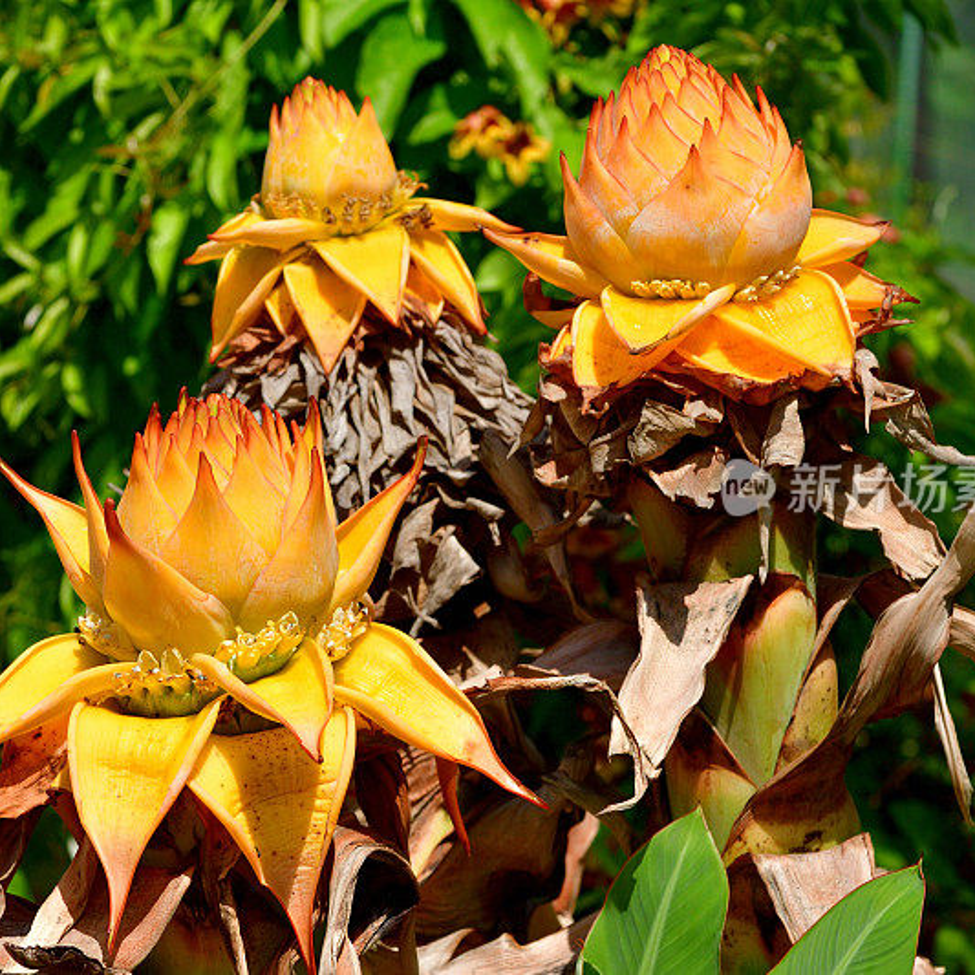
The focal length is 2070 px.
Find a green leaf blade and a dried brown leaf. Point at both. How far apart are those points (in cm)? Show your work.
Green leaf blade: at (864, 930), depth ≈ 62.4 cm
Dried brown leaf: at (873, 692), depth ≈ 65.0 cm
Gap in the image plane ≈ 7.0 cm
Depth gap = 65.0 - 62.4 = 2.6 cm
Total distance = √(gap in the image plane² + depth gap²) = √(7.0² + 2.6²) = 7.5 cm
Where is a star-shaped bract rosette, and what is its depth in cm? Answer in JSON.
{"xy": [222, 644], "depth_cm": 60.3}
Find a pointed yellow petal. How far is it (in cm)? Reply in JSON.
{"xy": [280, 807], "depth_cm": 60.1}
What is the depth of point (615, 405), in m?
0.64
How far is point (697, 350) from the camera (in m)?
0.63
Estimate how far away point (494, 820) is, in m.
0.72
